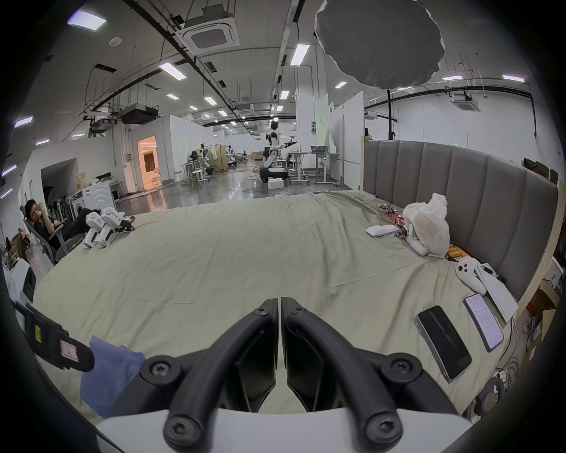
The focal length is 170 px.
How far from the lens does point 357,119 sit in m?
2.250

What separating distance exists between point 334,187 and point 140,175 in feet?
23.801

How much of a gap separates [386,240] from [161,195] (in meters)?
5.678

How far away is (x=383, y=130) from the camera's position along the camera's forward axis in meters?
6.495

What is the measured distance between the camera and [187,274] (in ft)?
1.274

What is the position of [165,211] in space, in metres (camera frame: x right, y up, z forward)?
(-0.763, 0.097, 0.909)

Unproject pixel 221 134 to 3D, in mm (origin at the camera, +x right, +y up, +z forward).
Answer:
(-2689, 3980, 6245)

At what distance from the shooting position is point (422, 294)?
27.4 centimetres

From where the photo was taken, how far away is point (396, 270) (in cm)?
35.9

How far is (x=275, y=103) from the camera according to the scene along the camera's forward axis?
6.077m

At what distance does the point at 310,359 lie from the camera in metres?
0.063

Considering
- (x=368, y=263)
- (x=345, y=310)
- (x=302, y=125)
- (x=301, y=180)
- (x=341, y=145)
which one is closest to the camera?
(x=345, y=310)

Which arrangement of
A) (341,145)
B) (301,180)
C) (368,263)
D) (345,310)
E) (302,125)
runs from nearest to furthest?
(345,310) → (368,263) → (341,145) → (301,180) → (302,125)

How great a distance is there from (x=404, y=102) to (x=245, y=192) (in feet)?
26.435

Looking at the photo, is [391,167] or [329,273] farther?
[391,167]

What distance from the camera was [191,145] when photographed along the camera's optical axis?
5.975 meters

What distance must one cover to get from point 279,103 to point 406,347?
26.371ft

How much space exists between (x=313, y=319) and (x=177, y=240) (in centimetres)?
64.6

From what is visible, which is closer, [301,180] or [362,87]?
[301,180]

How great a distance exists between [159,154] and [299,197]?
7.164 m

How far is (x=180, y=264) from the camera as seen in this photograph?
0.423 metres

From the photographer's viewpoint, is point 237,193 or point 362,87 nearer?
point 237,193

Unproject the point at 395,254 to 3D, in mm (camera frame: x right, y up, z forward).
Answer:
(327, -82, 417)
